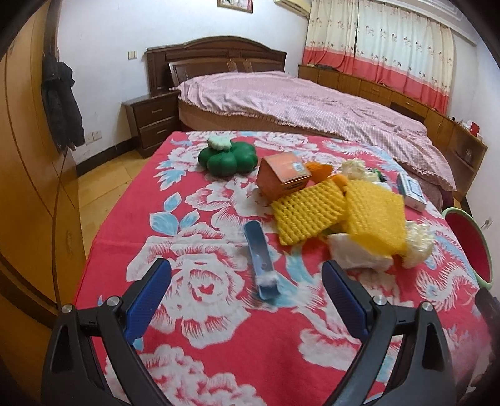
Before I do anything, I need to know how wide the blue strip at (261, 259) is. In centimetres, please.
1.7 cm

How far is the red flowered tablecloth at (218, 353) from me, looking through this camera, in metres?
0.114 m

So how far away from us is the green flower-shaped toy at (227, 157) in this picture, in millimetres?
273 mm

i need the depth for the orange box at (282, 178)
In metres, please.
0.198 m

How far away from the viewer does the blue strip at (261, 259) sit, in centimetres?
16.8 cm

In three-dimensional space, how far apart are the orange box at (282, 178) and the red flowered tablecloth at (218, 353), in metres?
0.175 m

